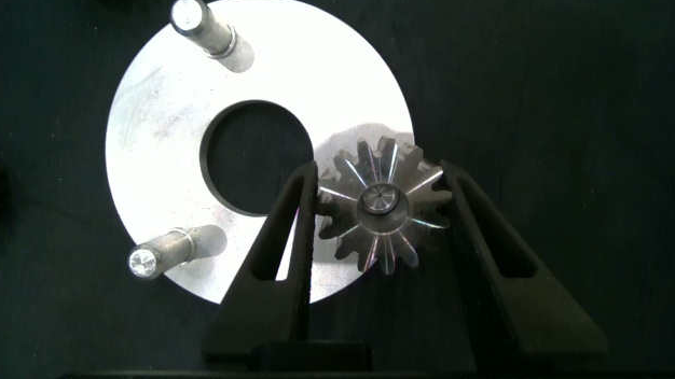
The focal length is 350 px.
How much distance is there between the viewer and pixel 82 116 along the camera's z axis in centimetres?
16.7

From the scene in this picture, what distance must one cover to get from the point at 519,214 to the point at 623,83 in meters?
0.071

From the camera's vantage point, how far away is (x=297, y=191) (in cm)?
10.7

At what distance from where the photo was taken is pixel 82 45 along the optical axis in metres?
0.164

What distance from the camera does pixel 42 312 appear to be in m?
0.178

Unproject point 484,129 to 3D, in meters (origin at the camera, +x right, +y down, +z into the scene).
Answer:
(0.065, -0.026, 0.152)

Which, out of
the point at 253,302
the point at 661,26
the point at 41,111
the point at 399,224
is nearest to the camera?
the point at 253,302

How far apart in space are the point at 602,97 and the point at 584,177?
35mm

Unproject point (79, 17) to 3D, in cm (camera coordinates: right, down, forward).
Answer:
(-12.0, -8.0, 16.3)

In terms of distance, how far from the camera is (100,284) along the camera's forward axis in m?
0.174

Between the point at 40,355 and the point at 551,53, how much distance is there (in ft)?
0.932

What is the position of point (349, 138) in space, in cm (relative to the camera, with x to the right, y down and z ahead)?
(0.5, -2.2, 15.2)

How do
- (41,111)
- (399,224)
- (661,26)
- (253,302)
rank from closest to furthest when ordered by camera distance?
(253,302), (399,224), (661,26), (41,111)

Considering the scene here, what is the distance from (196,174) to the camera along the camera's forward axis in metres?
0.160

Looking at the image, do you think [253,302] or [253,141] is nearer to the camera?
[253,302]

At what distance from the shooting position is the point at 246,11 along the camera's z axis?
151 millimetres

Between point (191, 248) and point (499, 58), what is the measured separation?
0.161m

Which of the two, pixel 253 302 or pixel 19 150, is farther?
pixel 19 150

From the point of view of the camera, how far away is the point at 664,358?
0.156m

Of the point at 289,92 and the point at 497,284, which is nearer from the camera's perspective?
the point at 497,284

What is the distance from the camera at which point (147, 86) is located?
6.20 inches

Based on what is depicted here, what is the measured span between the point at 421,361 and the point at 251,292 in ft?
0.405

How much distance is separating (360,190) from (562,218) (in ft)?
0.340
